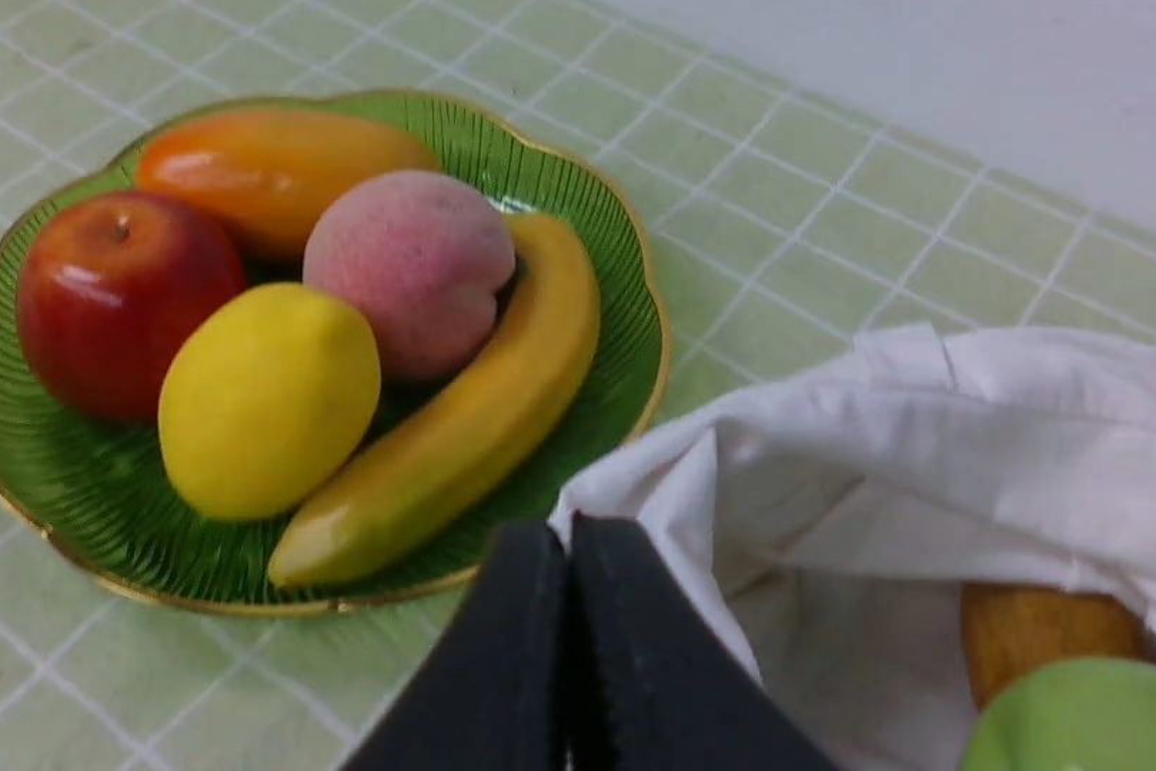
The estimated width of the lemon at (273, 383) is 8.1 cm.
Relative to the camera, the lemon at (273, 383) sits at a depth of 39.8 cm.
